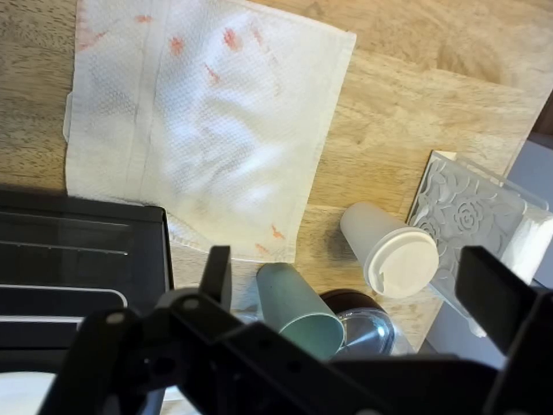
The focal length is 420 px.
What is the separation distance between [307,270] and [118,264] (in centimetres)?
28.6

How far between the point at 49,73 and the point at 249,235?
0.899 feet

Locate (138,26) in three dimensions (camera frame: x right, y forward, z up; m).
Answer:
(-0.125, 0.381, 0.164)

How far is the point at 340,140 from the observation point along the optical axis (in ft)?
1.64

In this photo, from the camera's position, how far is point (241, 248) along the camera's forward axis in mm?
528

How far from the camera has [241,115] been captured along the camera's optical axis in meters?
0.45

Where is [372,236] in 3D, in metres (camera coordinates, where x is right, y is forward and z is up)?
(0.108, 0.481, -0.033)

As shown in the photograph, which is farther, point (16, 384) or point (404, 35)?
point (404, 35)

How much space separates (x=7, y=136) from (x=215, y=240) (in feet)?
0.79

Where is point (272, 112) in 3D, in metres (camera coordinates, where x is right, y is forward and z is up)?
(-0.004, 0.457, 0.102)

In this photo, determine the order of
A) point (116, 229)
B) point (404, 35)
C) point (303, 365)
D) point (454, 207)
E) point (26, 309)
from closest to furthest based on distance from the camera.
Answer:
point (303, 365)
point (26, 309)
point (116, 229)
point (404, 35)
point (454, 207)

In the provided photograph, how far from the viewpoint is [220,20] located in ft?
1.31

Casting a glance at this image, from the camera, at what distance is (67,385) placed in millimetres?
85

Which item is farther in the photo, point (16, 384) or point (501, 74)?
point (501, 74)

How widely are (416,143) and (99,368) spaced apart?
19.92 inches

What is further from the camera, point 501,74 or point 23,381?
point 501,74

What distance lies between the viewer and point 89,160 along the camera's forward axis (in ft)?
1.39

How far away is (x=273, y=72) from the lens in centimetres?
43.7

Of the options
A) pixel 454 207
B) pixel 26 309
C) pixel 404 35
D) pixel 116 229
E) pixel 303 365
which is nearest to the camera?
pixel 303 365

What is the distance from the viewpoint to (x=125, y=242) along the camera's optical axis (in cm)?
39.4

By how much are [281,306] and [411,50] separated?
323 mm

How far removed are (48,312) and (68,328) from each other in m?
0.04

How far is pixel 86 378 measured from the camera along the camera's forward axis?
0.284 feet
